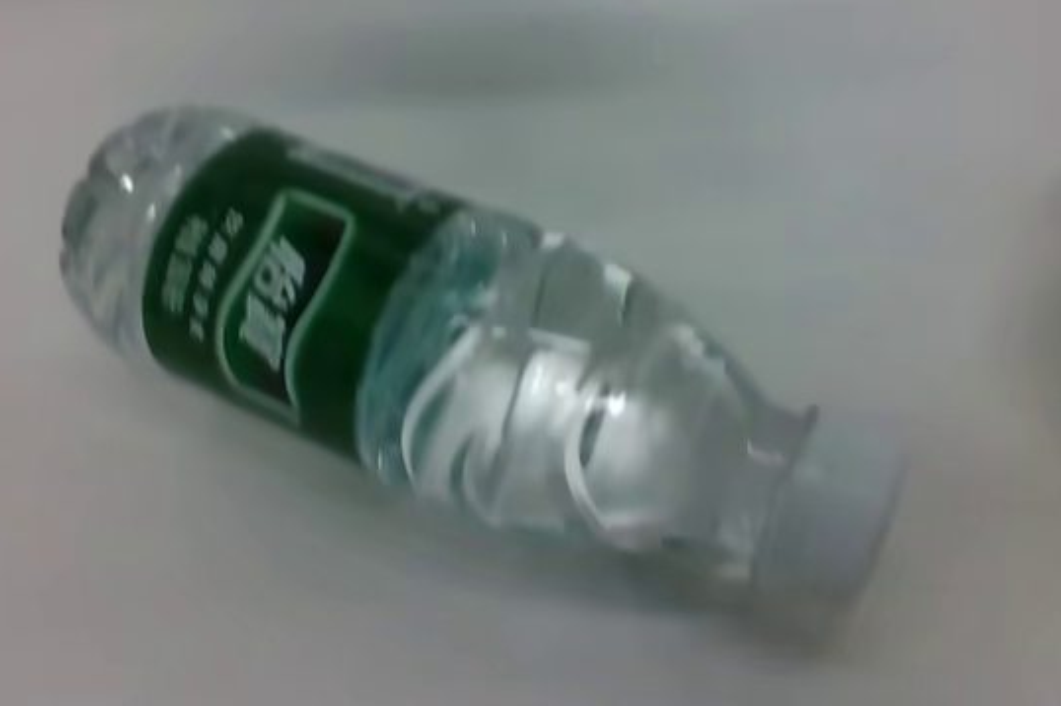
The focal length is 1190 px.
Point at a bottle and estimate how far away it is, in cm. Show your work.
Location: (476, 350)
Edges: (71, 195), (885, 528)
Span in pixels = √((885 − 71)² + (528 − 195)²) = 879 px
True span ≈ 18.0 cm
Distance = focal length × true span ÷ span in pixels = 1190 × 18.0 ÷ 879 = 24.4 cm
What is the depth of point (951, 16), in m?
0.411
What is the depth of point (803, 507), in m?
0.212
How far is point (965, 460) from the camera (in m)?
0.267
